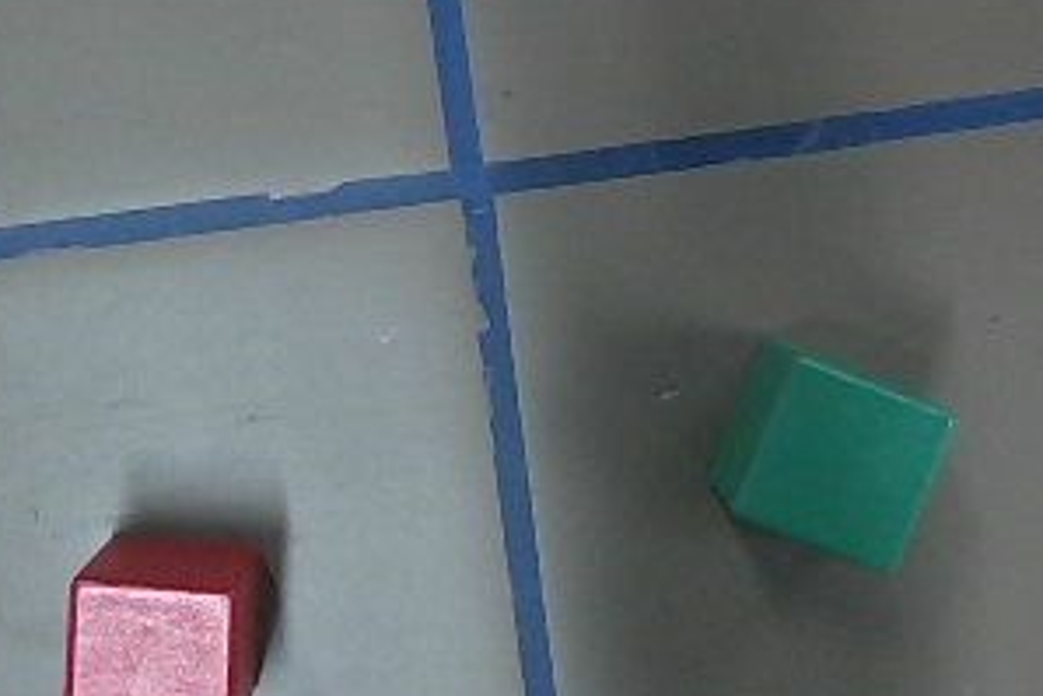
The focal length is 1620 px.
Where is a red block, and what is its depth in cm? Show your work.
Location: (169, 610)
Edges: (67, 633), (259, 651)
Size in the image = √((259 − 67)² + (651 − 633)²) = 193 px
Physical size ≈ 5.6 cm
Distance from the camera = focal length × physical size / size in the image = 1620 × 5.6 / 193 = 47.0 cm
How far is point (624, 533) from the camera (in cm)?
50.5
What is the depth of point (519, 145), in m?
0.493
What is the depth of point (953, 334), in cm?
49.5
